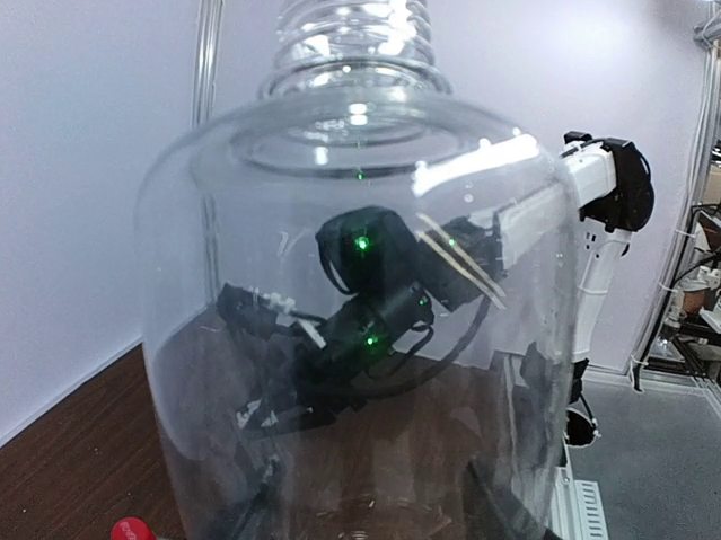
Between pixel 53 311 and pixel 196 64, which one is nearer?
pixel 53 311

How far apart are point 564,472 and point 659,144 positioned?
58.5 centimetres

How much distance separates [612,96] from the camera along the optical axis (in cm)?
52.5

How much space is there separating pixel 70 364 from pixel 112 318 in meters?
0.13

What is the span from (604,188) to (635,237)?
345mm

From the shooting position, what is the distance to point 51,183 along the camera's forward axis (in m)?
0.45

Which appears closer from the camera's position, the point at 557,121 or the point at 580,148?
the point at 580,148

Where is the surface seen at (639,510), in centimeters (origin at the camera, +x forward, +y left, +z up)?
(35.3, -38.5, -33.1)

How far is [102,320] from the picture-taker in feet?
1.94

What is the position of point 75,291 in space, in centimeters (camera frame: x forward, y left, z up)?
(52.4, 48.8, -3.3)

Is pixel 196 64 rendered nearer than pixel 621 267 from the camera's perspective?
No

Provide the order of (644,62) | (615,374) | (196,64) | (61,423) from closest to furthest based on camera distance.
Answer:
(61,423), (644,62), (615,374), (196,64)

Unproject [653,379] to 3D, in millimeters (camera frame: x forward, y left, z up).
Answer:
(648, -653, -240)

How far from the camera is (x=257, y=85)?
2.352 feet

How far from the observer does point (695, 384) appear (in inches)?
24.32

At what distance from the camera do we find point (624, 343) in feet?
2.12

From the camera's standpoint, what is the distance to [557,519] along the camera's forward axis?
0.36 metres

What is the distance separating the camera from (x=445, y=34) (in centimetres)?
58.4

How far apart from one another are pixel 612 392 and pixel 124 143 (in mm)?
1042

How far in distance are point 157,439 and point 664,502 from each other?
742 mm

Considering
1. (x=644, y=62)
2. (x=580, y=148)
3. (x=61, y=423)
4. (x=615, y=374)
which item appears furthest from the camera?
(x=615, y=374)

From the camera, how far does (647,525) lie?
1.068ft

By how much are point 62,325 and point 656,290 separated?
1.09 metres
